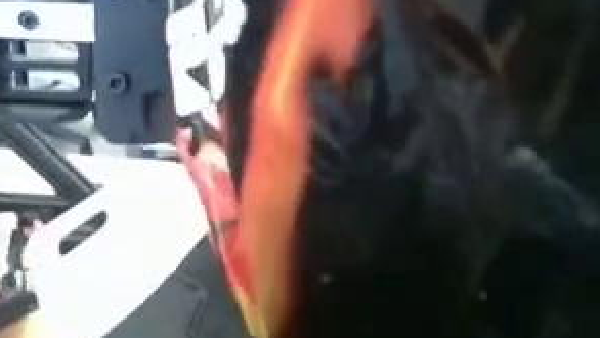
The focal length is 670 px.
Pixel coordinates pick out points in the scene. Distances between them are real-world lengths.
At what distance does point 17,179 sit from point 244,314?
632mm

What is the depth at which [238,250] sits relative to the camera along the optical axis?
7.0 cm

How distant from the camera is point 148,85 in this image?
0.17m

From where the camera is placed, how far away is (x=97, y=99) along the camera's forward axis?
177 millimetres

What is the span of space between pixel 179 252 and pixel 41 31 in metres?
0.40

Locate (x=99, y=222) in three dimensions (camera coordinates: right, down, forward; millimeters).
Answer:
(-163, 43, 526)

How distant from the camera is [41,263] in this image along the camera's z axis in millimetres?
500

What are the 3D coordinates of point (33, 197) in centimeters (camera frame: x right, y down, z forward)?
(-23.9, 2.6, 57.7)

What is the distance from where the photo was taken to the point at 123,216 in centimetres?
60.7

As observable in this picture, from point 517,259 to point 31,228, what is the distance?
0.51 m

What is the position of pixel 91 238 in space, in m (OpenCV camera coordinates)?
(-0.180, 0.059, 0.559)

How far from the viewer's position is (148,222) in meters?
0.60

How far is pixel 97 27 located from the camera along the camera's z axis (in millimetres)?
170

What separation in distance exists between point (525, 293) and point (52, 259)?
0.51m

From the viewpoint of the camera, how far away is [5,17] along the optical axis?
0.18 m

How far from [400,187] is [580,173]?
1.5 centimetres

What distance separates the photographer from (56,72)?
7.13 inches

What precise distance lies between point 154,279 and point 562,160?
508 mm
